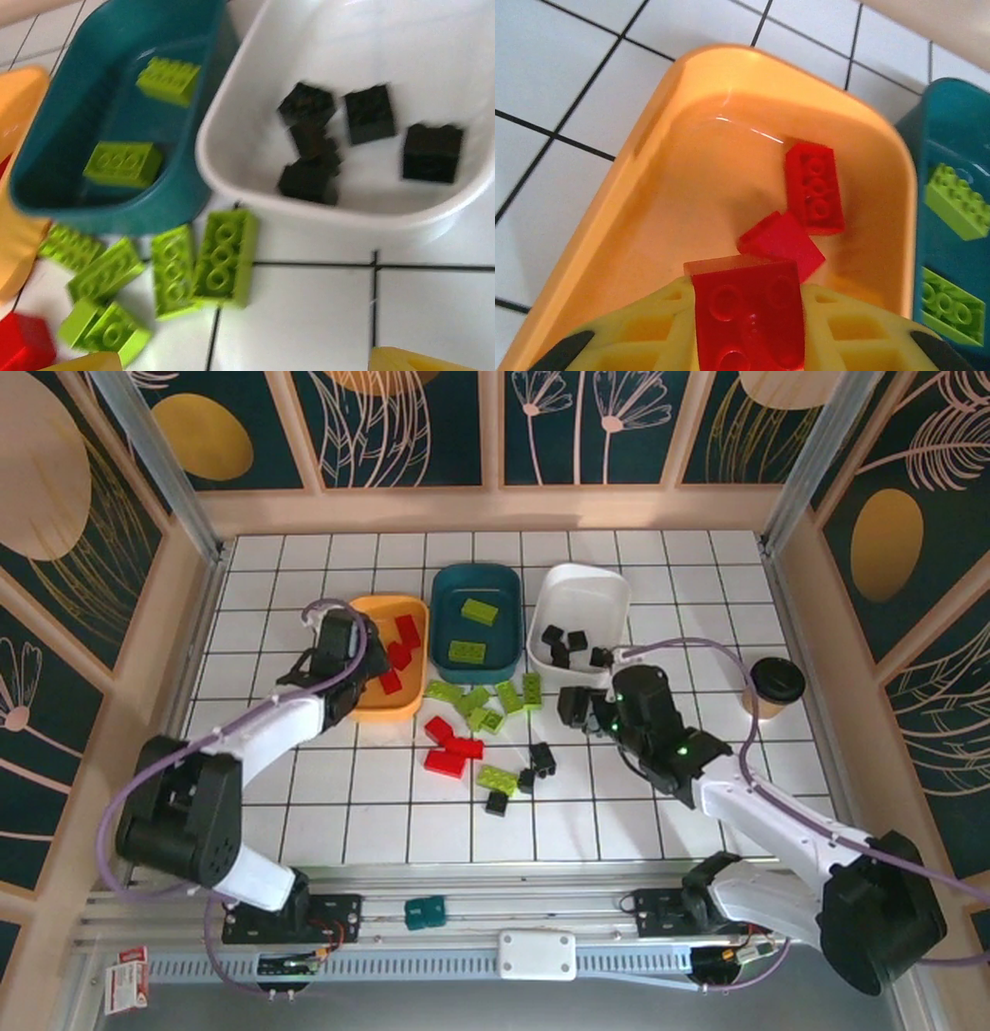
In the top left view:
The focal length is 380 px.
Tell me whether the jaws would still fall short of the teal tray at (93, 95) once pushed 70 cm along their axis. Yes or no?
No
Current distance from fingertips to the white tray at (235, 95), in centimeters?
20.5 cm
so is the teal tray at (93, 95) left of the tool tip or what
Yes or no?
Yes
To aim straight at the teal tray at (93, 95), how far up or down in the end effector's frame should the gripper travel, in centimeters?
Up 2.8 cm
